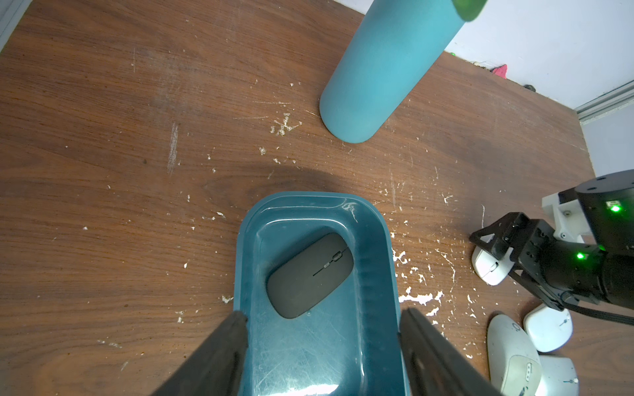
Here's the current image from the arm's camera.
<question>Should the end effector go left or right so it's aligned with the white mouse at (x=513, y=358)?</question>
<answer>right</answer>
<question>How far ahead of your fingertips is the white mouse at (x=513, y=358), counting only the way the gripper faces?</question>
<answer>approximately 117mm</answer>
